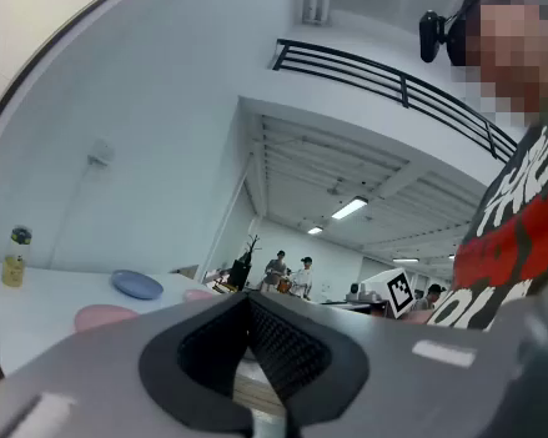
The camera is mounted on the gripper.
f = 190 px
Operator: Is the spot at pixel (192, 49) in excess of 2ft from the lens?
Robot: yes
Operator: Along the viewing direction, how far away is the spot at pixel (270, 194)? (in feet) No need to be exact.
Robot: 15
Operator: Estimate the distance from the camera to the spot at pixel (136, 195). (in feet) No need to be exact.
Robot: 3
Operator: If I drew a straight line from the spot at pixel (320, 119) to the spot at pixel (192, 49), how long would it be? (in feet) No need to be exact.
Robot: 4
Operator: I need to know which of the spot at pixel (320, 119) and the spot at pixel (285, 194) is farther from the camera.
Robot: spot at pixel (285, 194)
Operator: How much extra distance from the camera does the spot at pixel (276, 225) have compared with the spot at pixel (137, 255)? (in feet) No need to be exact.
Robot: 15
